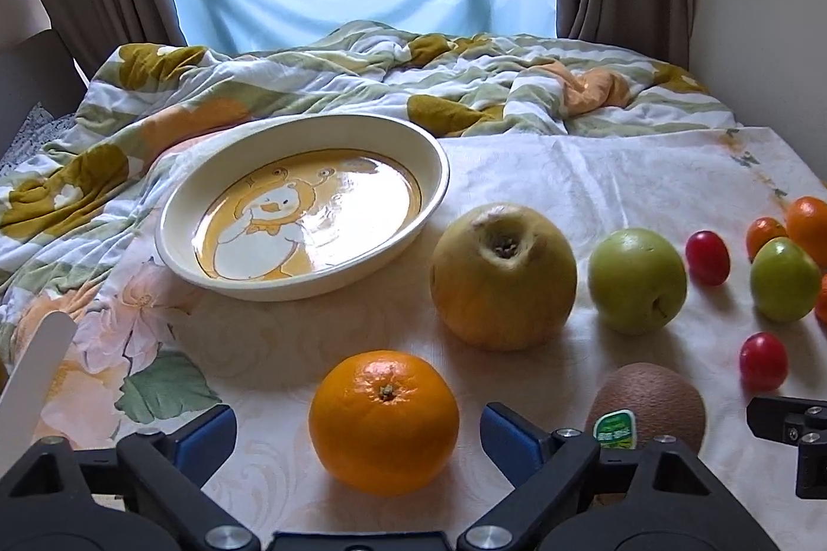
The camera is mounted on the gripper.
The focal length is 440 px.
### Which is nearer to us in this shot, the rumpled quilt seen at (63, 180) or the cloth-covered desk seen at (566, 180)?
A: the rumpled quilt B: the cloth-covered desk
B

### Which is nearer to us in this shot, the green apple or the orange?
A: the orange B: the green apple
A

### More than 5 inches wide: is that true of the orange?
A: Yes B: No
B

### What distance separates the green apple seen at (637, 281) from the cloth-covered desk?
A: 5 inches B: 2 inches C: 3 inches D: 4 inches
A

